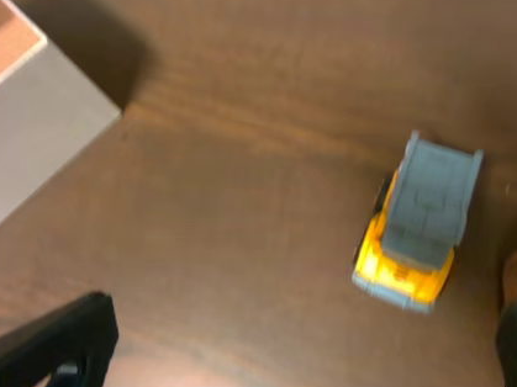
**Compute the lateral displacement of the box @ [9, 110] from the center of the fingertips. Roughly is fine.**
left by 21 centimeters

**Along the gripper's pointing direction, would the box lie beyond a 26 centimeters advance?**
no

